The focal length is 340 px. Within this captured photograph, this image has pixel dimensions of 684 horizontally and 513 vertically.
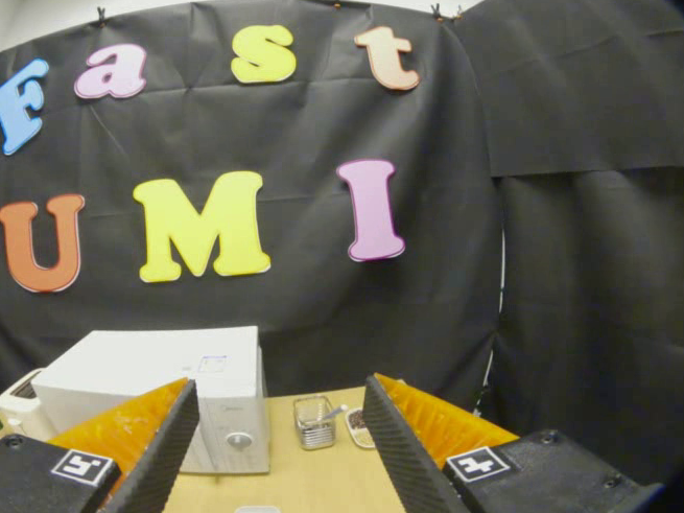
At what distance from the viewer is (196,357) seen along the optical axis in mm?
556

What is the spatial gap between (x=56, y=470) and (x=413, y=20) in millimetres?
1406

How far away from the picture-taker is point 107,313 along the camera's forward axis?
0.749m

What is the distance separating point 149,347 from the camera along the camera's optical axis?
1.925 feet

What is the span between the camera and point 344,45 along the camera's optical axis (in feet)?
2.840

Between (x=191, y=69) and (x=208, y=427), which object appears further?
(x=191, y=69)

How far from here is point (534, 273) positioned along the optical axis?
926mm

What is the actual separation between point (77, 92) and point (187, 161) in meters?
0.457

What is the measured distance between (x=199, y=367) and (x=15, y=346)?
795mm

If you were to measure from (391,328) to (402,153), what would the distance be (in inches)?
22.91

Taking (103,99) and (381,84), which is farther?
(381,84)

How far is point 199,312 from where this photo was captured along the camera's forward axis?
83.3cm

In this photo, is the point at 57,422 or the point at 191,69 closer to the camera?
the point at 57,422

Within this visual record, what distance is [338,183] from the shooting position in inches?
35.35

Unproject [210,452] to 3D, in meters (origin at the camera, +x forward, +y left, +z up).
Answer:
(0.458, 0.209, -0.398)

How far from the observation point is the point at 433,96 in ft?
3.026

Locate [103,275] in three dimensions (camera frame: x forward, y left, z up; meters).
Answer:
(0.738, 0.643, -0.061)
